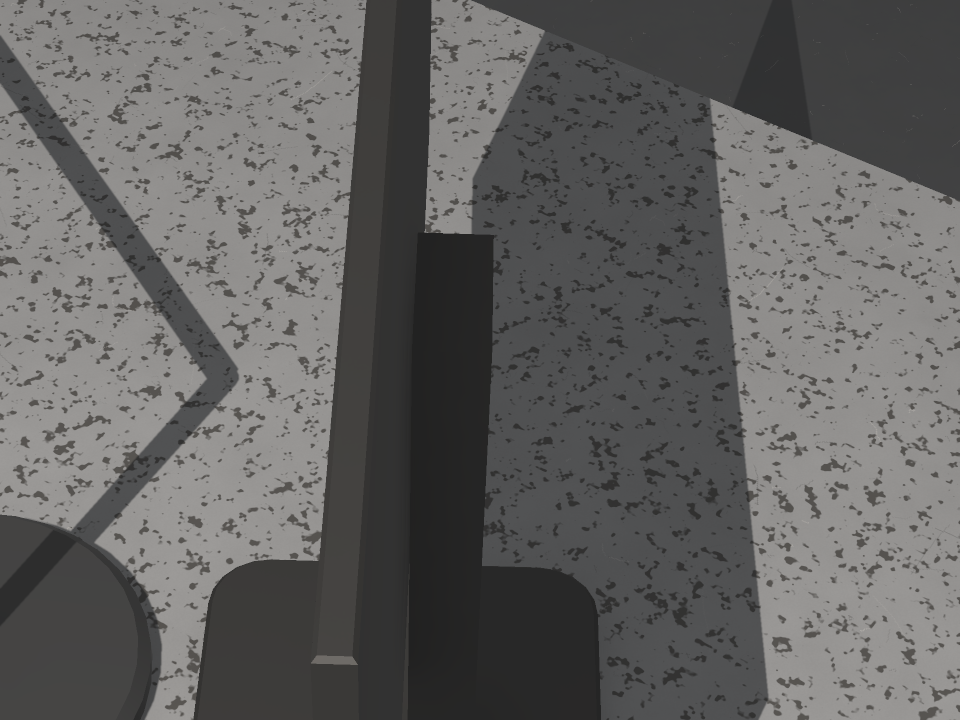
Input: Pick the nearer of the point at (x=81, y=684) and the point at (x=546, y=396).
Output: the point at (x=81, y=684)
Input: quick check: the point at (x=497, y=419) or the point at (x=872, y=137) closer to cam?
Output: the point at (x=497, y=419)
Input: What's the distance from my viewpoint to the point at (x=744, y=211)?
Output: about 45.3 in
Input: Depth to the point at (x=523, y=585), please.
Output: about 37.6 in
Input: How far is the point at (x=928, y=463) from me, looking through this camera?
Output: about 40.5 in
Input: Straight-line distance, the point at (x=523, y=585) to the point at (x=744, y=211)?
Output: about 11.4 in
